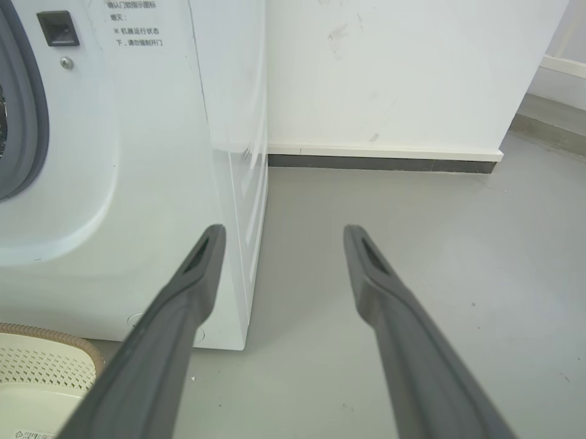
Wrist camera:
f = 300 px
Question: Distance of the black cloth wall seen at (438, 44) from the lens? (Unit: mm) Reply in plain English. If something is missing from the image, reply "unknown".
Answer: unknown

Question: Depth estimate for the spot at pixel (390, 84), please. (Unit: mm) Reply in plain English.
Answer: The camera is separated from the spot at pixel (390, 84) by 777 millimeters.

Question: Give the pixel coordinates of the white wall. If something is missing from the image, reply "unknown".
Answer: (379, 72)

Question: What's the z-distance of the spot at pixel (574, 254) from the camera? (Unit: mm) Reply in plain English.
Answer: Along the camera's viewing axis, the spot at pixel (574, 254) is 711 millimeters out.

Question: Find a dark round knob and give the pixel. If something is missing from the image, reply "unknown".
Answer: unknown

